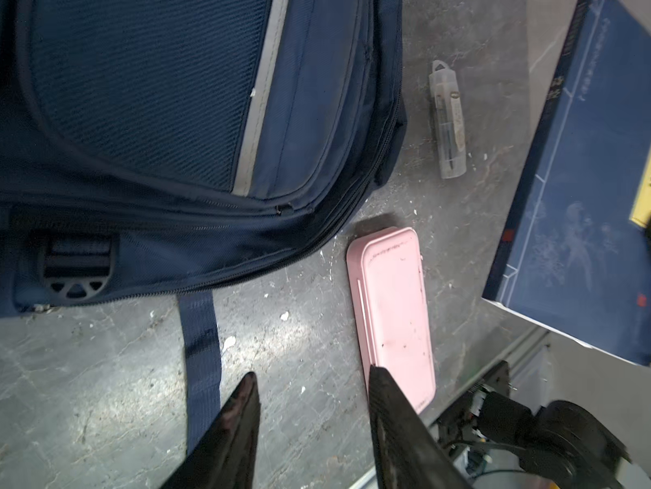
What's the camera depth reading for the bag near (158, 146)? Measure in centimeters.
14.2 cm
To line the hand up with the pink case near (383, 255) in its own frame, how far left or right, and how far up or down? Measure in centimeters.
7.1 cm to the right, 5.4 cm down
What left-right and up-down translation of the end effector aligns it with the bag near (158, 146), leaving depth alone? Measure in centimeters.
8.0 cm to the left, 6.2 cm up
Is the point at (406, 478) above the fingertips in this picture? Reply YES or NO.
NO
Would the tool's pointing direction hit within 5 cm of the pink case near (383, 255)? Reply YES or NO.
NO
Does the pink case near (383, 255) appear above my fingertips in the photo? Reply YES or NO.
YES
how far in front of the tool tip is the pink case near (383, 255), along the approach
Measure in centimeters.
17.4 cm
